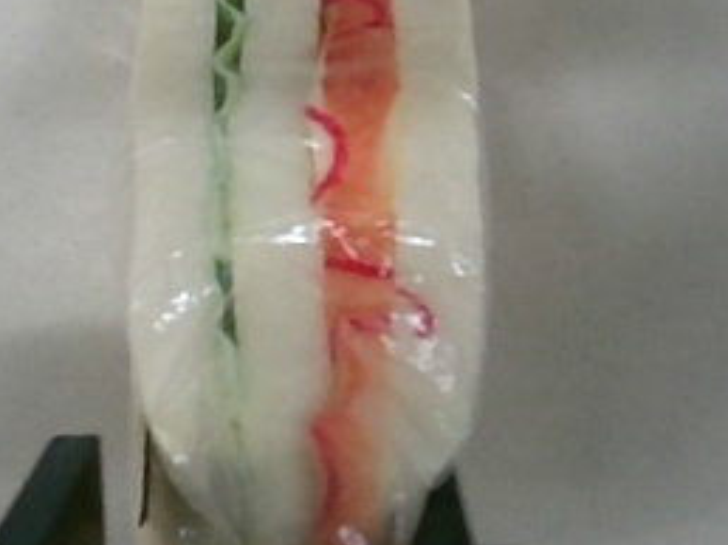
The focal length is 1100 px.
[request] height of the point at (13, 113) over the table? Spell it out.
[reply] zero inches
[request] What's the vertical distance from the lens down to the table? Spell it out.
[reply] eight inches
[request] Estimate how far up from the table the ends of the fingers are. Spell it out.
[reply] two inches
